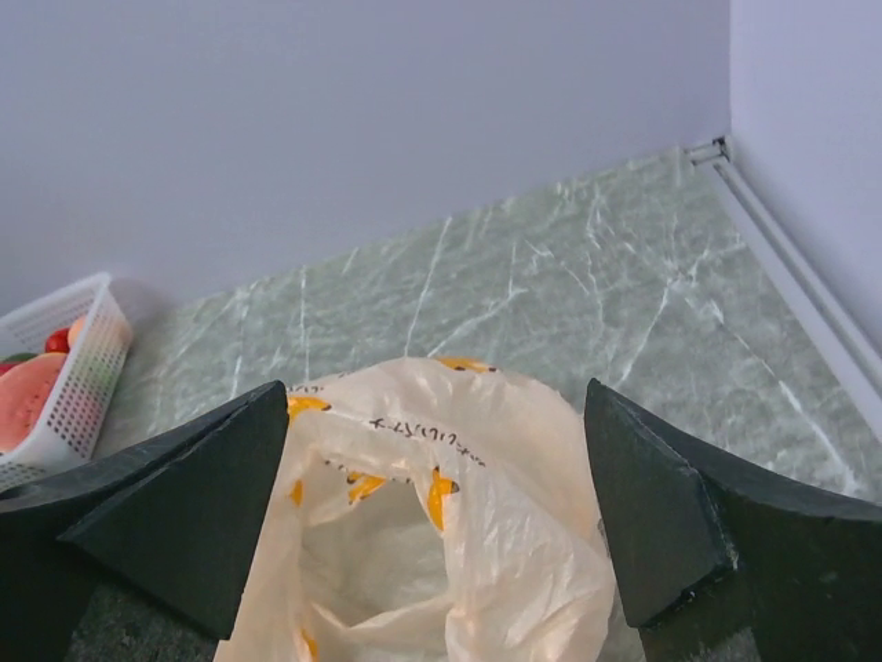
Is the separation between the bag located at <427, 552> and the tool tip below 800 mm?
Yes.
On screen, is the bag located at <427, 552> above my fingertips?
No.
